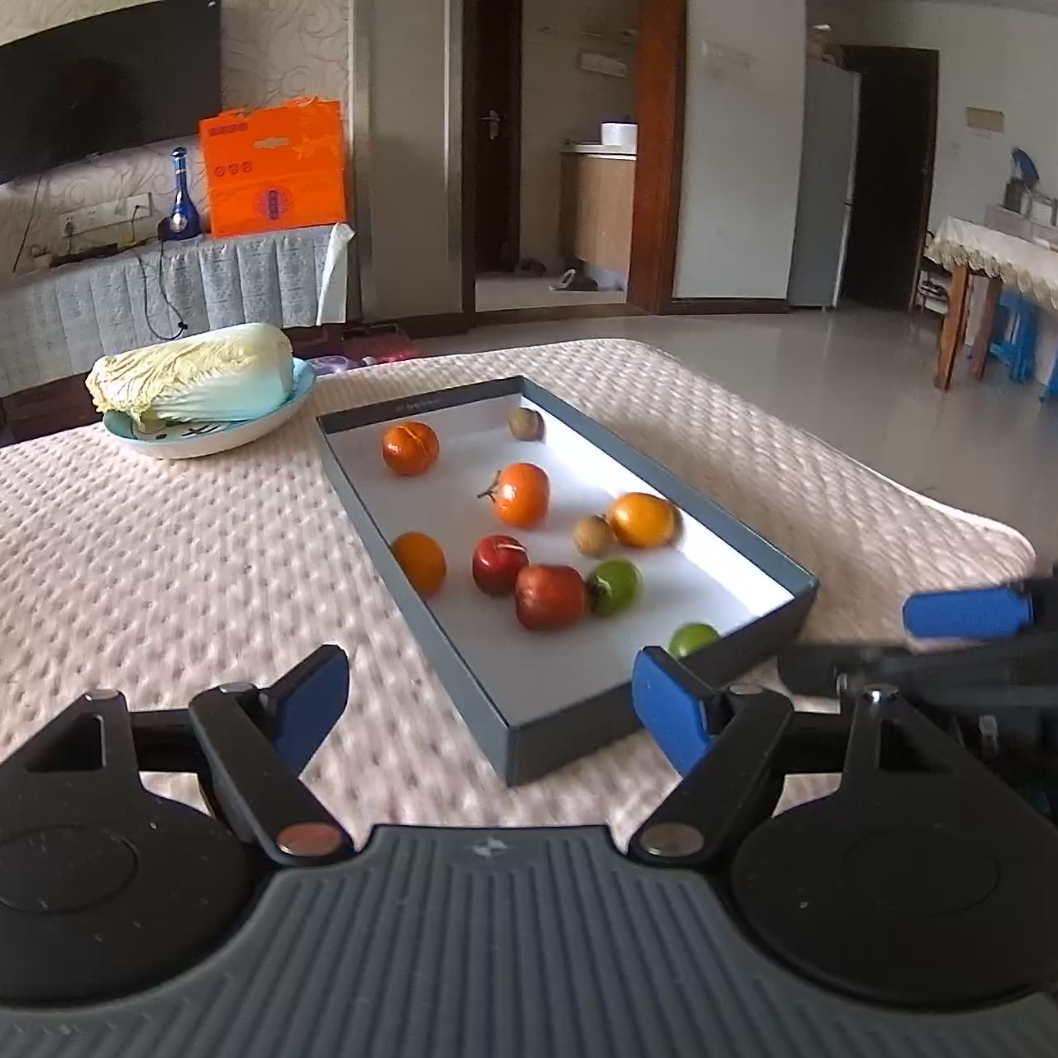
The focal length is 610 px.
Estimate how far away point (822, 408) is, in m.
1.922
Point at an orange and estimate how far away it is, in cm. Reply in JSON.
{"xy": [422, 560], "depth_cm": 32.0}
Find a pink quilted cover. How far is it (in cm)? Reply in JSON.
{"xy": [8, 582], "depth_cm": 32.5}
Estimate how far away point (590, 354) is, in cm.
67.8
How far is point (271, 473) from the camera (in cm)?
45.0
